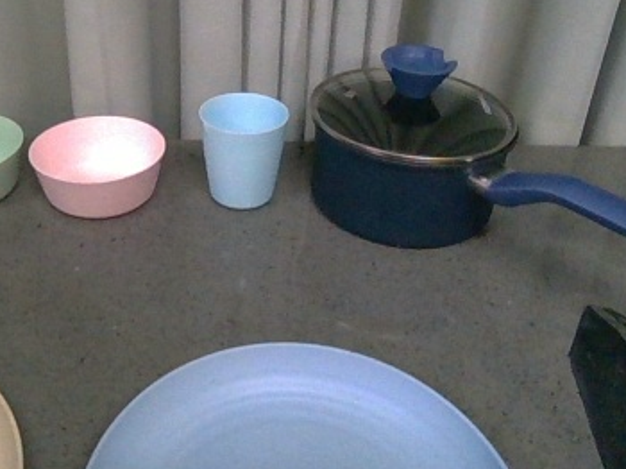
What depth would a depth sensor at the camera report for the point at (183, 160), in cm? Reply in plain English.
The scene depth at the point at (183, 160) is 67.6 centimeters.
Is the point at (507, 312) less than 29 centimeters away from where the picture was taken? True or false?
false
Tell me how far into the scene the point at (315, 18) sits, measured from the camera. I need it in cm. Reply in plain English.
In camera coordinates, the point at (315, 18) has a depth of 65.0 centimeters.
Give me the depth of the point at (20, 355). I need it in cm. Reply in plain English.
Seen from the camera, the point at (20, 355) lies at a depth of 45.7 centimeters.
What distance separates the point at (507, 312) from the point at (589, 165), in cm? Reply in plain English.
The distance from the point at (507, 312) to the point at (589, 165) is 27.1 centimeters.
